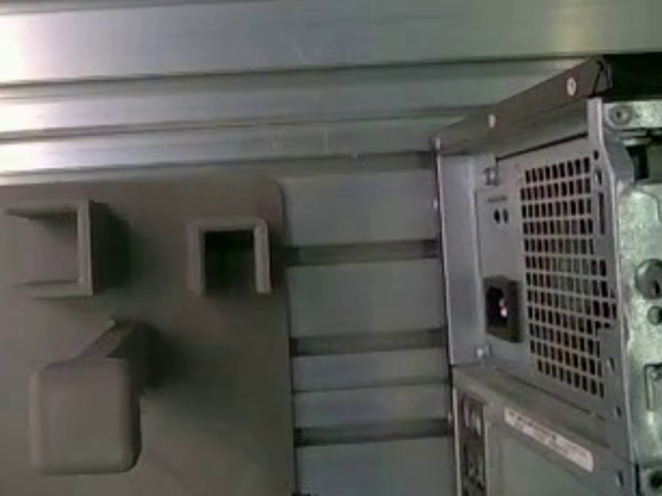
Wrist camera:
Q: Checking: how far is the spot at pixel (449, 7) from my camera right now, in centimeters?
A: About 39.1 centimeters.
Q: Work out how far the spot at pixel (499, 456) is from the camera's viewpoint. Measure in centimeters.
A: 32.7 centimeters from the camera.
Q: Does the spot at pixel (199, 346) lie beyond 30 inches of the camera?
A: No.
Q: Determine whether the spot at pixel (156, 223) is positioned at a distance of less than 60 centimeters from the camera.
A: Yes.
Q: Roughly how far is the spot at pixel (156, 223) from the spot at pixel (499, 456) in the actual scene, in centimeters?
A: About 16.9 centimeters.
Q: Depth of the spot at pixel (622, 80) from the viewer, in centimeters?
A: About 21.9 centimeters.
